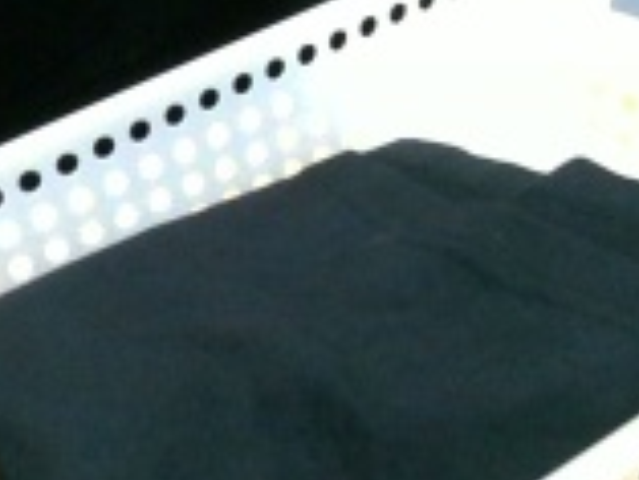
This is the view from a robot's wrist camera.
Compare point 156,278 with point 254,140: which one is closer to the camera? point 156,278
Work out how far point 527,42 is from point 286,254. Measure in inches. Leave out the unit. 6.0
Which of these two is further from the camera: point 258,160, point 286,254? point 258,160
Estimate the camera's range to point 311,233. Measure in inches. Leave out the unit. 12.4
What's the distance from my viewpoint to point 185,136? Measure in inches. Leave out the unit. 13.1
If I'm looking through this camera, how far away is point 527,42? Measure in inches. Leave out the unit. 15.3
